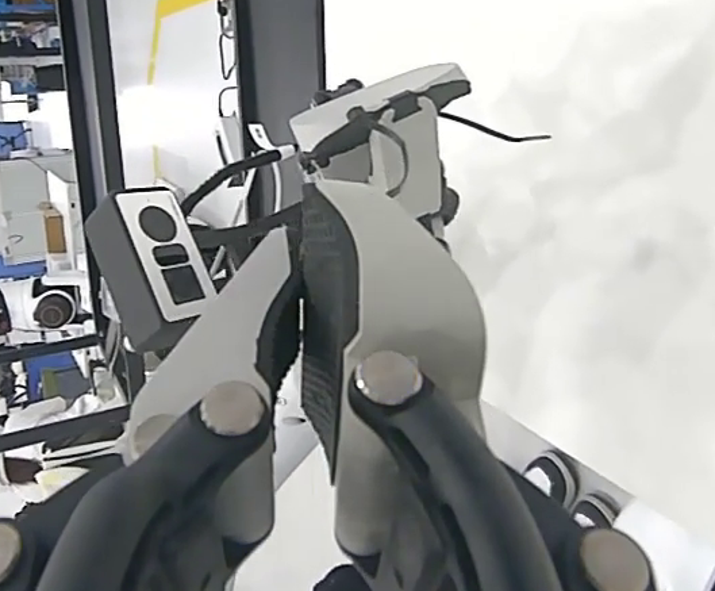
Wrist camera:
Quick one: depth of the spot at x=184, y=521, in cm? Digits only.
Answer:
8.0
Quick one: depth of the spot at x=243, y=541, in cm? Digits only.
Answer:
9.3
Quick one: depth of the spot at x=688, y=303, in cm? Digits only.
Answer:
32.9
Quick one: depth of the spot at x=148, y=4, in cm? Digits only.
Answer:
297.0
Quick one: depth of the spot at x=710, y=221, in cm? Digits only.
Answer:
30.6
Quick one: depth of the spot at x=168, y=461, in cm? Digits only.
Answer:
8.2
